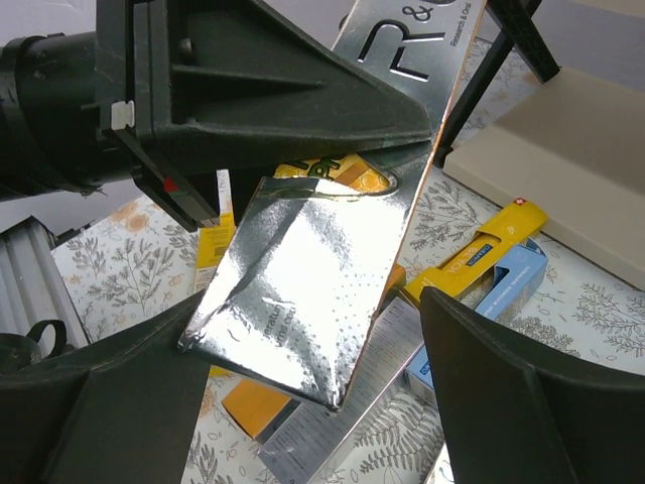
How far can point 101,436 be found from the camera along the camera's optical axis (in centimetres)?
7.2

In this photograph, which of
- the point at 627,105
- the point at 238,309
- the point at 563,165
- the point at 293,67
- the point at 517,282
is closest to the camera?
the point at 238,309

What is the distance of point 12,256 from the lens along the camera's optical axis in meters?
0.504

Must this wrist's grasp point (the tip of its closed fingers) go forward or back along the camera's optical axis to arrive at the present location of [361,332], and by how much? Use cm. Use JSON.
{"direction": "back", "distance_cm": 4.6}

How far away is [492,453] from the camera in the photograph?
0.087m

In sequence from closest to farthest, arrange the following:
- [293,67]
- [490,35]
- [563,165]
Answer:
[293,67] → [563,165] → [490,35]

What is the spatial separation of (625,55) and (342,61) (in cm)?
54.8

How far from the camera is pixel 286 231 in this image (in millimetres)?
115

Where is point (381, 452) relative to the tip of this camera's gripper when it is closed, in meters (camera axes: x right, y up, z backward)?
(0.048, -0.143, -0.160)

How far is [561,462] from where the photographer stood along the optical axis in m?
0.064

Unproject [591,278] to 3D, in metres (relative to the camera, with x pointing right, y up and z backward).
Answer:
(0.253, -0.030, -0.369)

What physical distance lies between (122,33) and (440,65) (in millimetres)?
104

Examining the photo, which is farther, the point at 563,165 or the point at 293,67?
the point at 563,165

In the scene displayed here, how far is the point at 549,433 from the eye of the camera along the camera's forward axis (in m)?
0.064

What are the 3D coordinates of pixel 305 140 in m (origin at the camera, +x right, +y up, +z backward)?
(-0.005, 0.031, -0.117)

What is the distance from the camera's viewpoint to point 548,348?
8.9 cm

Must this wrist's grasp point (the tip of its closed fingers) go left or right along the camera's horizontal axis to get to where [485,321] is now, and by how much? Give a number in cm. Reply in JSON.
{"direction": "right", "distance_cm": 4.5}

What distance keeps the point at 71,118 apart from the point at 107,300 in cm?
35.3

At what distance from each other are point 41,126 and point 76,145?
1.2 centimetres

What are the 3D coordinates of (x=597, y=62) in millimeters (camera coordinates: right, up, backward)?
(363, 244, -518)

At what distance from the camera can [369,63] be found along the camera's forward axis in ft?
0.452

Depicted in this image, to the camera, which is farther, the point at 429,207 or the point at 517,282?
the point at 429,207

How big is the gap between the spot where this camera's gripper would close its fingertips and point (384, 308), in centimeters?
20.6

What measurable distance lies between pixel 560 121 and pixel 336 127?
455 millimetres

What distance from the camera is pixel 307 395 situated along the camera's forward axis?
9.8 centimetres

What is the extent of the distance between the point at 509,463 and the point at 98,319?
0.447 meters

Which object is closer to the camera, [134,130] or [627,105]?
[134,130]
